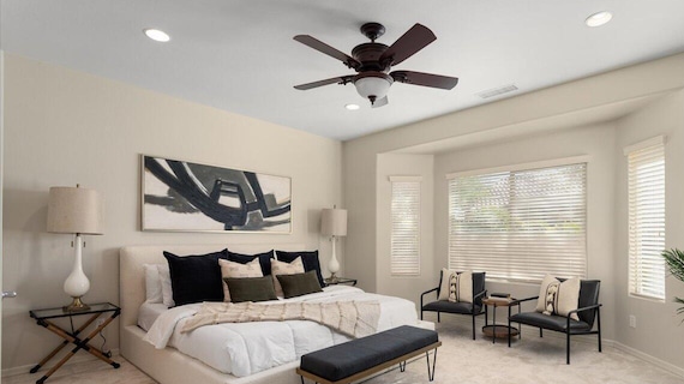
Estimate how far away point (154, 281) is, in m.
4.008
